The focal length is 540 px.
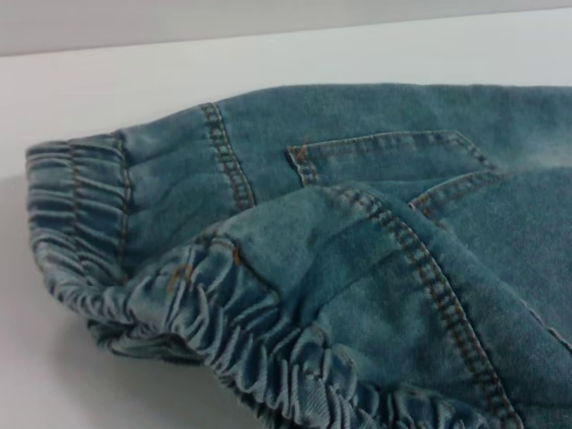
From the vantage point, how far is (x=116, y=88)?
0.302m

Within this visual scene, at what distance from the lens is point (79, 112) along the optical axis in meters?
0.288

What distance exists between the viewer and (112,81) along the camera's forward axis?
30.4 centimetres

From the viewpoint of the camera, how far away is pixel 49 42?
308 millimetres

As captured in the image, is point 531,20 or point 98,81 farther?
point 531,20

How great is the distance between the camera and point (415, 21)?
0.401 m

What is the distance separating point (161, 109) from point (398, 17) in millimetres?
195

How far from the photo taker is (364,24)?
0.387 metres

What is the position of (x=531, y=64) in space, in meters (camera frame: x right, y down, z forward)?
(0.181, -0.110, 0.396)

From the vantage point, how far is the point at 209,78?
322mm

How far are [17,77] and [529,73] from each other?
13.08 inches

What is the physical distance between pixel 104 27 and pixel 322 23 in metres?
0.143

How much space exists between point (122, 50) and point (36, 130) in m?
0.077

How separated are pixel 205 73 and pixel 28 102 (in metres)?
0.098

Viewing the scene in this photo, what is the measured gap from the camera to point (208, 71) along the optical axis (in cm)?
32.5

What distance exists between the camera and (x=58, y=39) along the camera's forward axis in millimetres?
309

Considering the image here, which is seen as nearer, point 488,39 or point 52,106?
point 52,106

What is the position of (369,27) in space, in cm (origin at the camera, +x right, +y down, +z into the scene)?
(6.3, -13.4, 38.7)

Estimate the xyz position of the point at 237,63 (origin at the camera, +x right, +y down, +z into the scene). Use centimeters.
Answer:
(-2.6, -9.4, 33.6)

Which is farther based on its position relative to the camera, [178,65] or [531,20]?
[531,20]

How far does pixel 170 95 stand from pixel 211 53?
0.155ft
